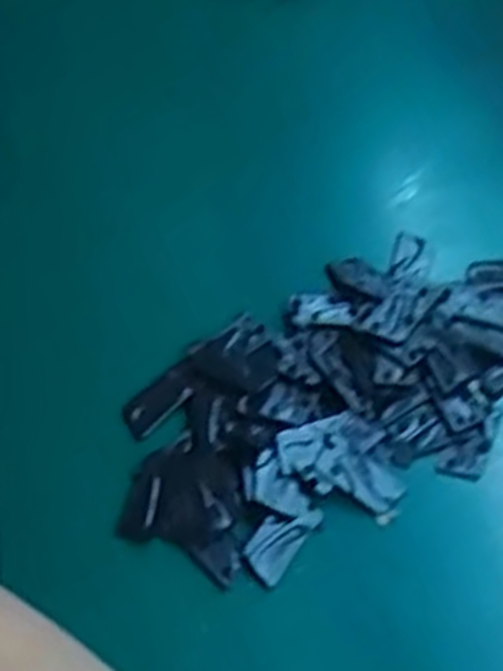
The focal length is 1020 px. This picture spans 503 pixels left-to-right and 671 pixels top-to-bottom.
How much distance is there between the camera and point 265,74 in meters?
0.587

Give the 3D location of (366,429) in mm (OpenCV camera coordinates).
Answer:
(45, 36, 404)

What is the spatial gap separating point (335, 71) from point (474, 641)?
1.115 feet

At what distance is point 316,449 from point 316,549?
0.036m

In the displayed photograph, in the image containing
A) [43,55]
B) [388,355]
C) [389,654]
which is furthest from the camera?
[43,55]

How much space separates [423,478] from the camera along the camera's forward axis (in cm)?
40.2

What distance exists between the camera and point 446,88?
0.583 meters

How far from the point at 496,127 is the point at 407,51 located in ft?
0.221

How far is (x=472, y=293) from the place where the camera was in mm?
439

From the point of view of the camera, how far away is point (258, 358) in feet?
1.387

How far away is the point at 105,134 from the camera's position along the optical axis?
0.555 metres

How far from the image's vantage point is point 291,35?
0.586m

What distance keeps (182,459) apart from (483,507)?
11.6 centimetres

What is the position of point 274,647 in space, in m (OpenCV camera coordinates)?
(0.008, 0.108, 0.367)

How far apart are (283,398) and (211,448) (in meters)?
0.034

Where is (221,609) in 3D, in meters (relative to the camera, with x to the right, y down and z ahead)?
(-0.011, 0.098, 0.377)

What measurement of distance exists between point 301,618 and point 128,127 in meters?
0.301

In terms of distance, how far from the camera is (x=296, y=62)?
587 mm

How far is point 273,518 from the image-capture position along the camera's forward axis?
1.275 ft

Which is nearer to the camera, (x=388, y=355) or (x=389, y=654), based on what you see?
(x=389, y=654)

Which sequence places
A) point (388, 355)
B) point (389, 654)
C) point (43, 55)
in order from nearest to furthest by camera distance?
point (389, 654) < point (388, 355) < point (43, 55)

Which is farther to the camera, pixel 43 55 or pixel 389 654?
pixel 43 55
